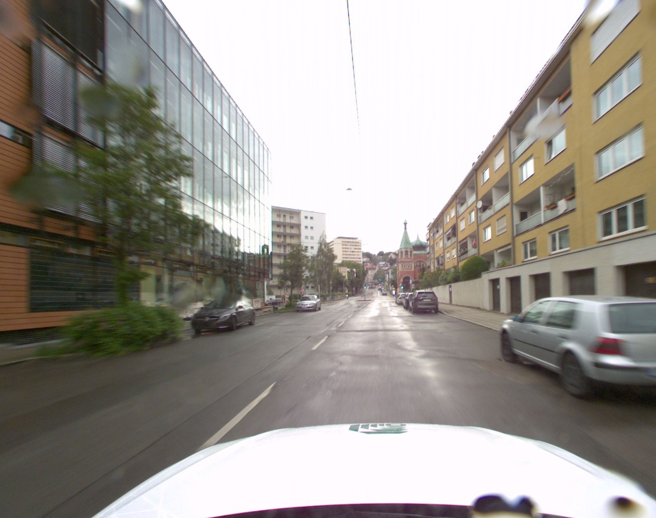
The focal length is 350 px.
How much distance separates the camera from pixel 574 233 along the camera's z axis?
57.2ft

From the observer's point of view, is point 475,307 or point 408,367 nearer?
point 408,367

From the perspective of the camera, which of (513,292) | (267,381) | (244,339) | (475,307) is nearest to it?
(267,381)

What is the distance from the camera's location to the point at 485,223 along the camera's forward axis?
107 feet

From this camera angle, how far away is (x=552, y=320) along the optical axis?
5.37m

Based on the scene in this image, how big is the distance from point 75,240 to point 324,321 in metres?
11.2

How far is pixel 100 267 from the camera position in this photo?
1603 cm

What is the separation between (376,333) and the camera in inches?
504

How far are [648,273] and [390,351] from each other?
7.71 metres

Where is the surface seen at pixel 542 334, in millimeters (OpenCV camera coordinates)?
(3680, 1275, 5469)

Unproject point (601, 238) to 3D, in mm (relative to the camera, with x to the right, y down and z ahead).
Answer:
(12838, -987, 15001)

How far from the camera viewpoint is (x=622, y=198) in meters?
13.5

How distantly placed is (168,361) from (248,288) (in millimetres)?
27573

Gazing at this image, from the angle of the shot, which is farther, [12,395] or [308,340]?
[308,340]

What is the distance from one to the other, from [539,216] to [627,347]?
2089 centimetres

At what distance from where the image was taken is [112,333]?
10.6 meters

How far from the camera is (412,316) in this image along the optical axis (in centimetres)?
2093

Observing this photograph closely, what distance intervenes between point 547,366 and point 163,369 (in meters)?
7.88

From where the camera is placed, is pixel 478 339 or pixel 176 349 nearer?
pixel 478 339

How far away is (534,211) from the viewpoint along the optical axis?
2508cm

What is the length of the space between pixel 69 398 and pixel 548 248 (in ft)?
74.9

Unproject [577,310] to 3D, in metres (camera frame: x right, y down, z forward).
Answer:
(3.68, 0.74, 4.67)

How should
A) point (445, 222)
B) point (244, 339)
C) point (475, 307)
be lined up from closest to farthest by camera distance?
point (244, 339), point (475, 307), point (445, 222)
